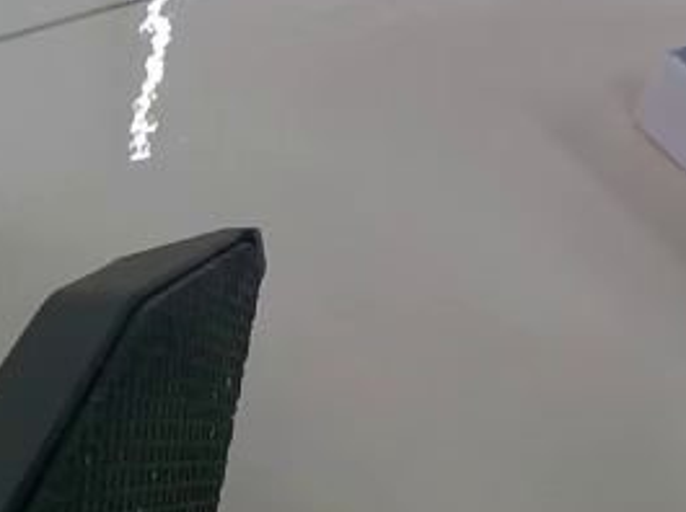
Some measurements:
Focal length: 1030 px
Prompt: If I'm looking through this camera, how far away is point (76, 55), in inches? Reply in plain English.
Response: Estimated at 8.5 in.

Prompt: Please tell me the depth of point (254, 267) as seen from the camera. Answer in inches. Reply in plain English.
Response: Close to 4.0 in.

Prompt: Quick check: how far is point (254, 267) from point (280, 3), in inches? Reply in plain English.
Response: It's about 5.9 in.

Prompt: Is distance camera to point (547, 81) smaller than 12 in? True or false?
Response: True.

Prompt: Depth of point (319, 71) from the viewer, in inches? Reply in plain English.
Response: That's 8.9 in.

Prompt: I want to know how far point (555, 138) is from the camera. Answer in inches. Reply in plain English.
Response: Roughly 8.8 in.

